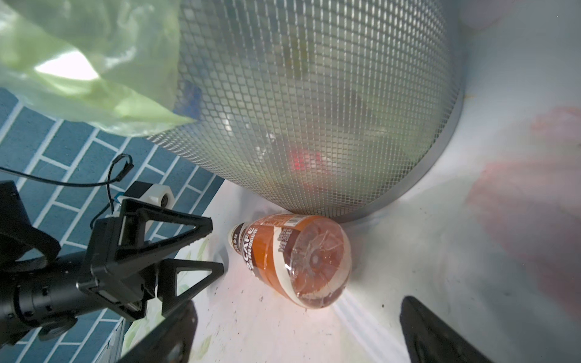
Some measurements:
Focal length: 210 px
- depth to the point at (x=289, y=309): 184 millimeters
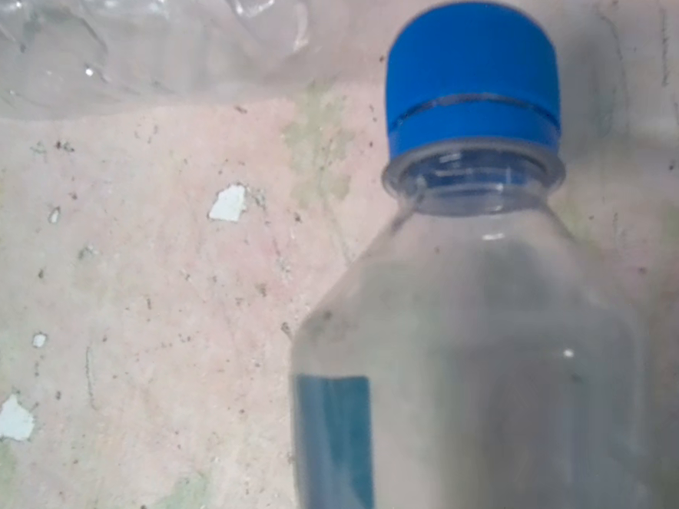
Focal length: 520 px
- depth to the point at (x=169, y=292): 169 millimeters
